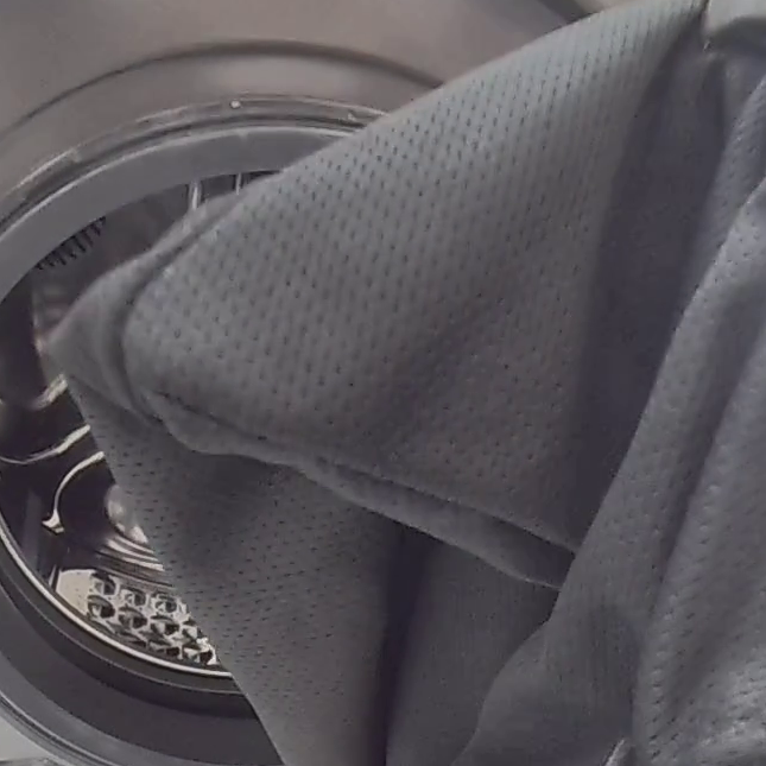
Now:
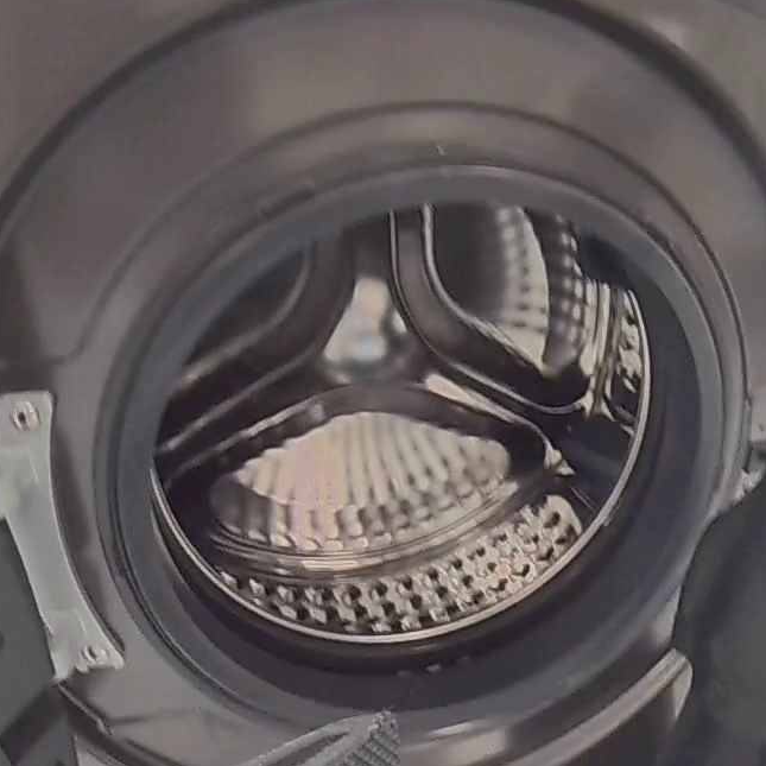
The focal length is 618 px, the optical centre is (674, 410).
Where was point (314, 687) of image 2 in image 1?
[165, 730]
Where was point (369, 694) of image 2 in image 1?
[229, 737]
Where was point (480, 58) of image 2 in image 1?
out of view
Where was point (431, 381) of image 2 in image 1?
hidden
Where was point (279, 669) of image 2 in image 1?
[128, 710]
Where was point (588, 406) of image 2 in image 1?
hidden
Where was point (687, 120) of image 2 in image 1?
hidden
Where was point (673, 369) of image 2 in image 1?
hidden
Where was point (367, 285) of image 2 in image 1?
hidden
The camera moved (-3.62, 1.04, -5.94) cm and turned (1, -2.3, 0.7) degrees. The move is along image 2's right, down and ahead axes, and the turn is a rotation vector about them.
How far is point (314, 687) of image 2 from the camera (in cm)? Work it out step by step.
Match in image 1: (165, 730)
Lens distortion: too large to triangulate
Depth ≈ 29.9 cm
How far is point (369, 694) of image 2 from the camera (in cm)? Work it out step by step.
Match in image 1: (229, 737)
Lens distortion: too large to triangulate
Depth ≈ 32.4 cm
